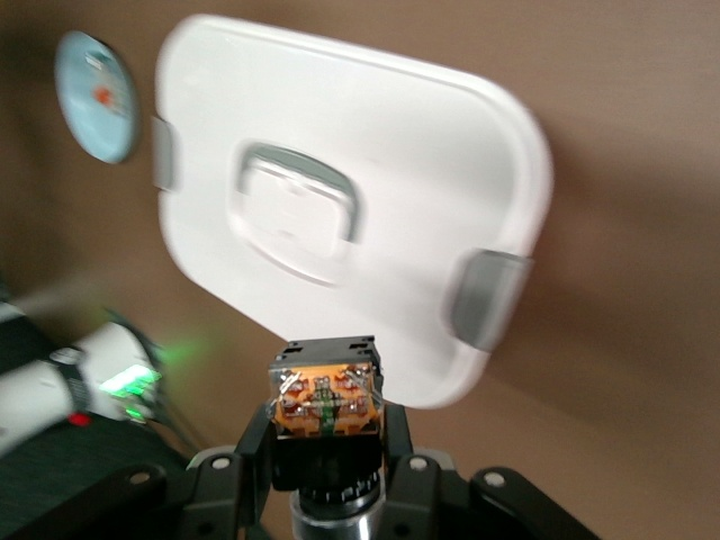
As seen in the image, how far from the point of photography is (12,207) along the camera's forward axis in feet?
3.400

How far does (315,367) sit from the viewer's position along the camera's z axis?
135 millimetres

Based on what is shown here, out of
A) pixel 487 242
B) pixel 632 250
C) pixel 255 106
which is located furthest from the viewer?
pixel 632 250

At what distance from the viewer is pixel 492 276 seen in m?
0.259

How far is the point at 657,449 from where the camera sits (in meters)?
0.385

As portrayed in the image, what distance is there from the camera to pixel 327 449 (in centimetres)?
13.5

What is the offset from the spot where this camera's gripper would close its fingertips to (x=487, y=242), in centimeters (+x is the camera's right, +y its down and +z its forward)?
(8.4, -7.7, 9.1)

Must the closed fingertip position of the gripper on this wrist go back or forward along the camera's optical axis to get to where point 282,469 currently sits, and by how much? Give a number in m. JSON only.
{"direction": "back", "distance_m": 0.028}

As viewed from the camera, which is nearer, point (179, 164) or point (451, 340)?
point (451, 340)

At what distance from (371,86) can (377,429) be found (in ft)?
0.684

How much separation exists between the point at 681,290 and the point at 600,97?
0.164 m

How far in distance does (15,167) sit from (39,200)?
0.105 metres

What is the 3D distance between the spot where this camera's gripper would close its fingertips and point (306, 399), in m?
0.036

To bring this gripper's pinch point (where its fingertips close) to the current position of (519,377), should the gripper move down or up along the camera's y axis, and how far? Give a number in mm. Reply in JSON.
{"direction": "down", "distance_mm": 47}

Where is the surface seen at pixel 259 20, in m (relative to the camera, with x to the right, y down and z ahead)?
(-0.116, -0.281, 0.483)

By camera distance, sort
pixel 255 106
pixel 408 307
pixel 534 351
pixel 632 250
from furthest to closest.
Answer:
pixel 534 351, pixel 632 250, pixel 255 106, pixel 408 307

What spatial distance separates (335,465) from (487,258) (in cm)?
16.1

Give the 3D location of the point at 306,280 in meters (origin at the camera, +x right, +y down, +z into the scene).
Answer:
(-0.045, 0.007, 0.346)

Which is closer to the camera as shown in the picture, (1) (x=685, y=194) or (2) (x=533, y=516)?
(2) (x=533, y=516)

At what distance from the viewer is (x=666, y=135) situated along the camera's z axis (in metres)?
0.315

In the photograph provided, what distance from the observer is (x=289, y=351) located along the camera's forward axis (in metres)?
0.153

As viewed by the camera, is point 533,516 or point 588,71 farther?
point 588,71

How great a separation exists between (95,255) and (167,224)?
56.8 centimetres

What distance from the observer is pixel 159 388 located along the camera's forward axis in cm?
89.1

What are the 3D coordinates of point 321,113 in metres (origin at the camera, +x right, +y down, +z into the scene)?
(-0.028, -0.107, 0.291)

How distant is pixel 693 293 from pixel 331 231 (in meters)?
0.284

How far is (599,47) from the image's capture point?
0.321m
